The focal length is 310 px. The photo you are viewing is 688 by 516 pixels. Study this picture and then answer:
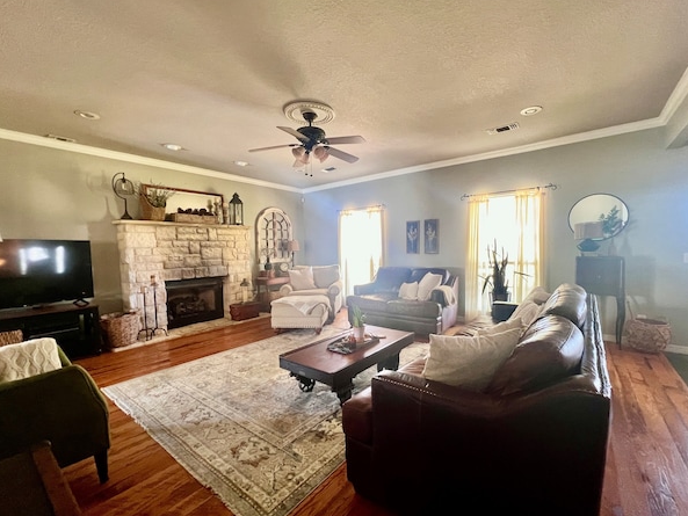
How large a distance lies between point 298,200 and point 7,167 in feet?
15.2

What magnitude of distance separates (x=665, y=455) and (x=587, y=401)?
159 cm

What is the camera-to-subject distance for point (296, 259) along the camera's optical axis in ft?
23.9

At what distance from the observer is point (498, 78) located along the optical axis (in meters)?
2.58

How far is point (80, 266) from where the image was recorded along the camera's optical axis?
4.03 meters

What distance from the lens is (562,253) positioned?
4.20 meters

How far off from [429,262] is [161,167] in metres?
4.78

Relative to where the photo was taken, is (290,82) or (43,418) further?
(290,82)

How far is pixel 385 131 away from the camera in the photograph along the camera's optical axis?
3.80 m

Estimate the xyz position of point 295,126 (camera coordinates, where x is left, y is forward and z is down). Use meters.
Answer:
(0.56, 3.62, -1.52)

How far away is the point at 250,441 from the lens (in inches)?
82.5

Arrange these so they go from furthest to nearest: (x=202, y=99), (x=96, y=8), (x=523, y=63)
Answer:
1. (x=202, y=99)
2. (x=523, y=63)
3. (x=96, y=8)

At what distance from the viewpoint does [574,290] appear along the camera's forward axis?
2289 millimetres

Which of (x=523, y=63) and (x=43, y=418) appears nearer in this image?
(x=43, y=418)

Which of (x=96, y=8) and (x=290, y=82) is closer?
(x=96, y=8)

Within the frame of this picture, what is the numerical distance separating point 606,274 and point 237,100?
4.48 meters

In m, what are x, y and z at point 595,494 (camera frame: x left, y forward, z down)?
(-0.89, 1.04, 0.84)

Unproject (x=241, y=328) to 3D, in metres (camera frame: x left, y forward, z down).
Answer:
(1.66, 5.02, 1.17)

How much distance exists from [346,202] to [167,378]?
4666 mm

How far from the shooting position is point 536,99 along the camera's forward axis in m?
2.98

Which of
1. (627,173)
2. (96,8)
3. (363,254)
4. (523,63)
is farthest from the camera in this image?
(363,254)

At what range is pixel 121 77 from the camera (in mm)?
2565

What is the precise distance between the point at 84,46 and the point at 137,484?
2851mm
